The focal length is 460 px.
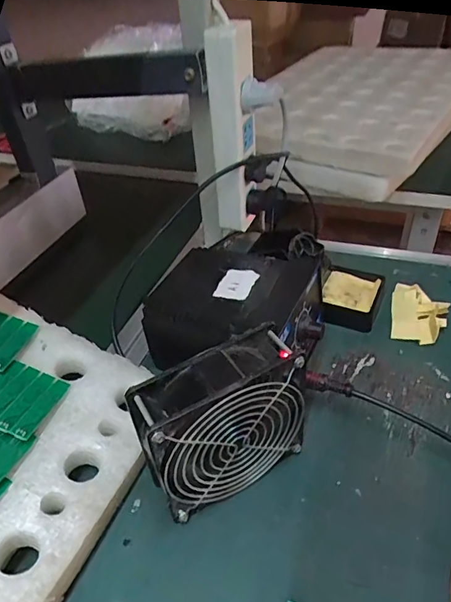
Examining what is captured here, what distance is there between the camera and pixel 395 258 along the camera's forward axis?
0.576 metres

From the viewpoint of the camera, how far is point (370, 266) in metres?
0.589

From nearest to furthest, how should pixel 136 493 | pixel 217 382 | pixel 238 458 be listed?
pixel 217 382 < pixel 238 458 < pixel 136 493

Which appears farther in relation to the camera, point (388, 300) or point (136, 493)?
point (388, 300)

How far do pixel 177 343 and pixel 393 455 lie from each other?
21.0cm

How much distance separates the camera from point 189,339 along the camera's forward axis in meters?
0.424

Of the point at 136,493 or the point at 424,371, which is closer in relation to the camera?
the point at 136,493

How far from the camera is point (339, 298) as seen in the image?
19.63 inches

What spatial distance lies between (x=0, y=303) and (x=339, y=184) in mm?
496

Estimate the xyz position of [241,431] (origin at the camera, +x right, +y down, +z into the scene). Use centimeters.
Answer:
(1.1, 9.0, 32.1)

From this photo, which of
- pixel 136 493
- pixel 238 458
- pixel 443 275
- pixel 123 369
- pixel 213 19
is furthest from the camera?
pixel 443 275

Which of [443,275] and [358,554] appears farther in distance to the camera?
[443,275]

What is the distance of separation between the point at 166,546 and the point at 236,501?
0.059 m

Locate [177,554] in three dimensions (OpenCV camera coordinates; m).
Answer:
(-0.035, 0.181, 0.330)

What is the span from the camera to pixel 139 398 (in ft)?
0.981

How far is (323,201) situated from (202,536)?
56.5cm

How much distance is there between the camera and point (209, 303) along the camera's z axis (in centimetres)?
41.9

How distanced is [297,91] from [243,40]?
42.8 cm

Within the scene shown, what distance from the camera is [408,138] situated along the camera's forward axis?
0.664 metres

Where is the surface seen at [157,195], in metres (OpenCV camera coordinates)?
(-0.121, -0.189, 0.825)

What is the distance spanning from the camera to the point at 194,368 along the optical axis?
1.020ft

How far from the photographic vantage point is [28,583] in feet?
0.937

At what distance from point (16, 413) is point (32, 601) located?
127 millimetres
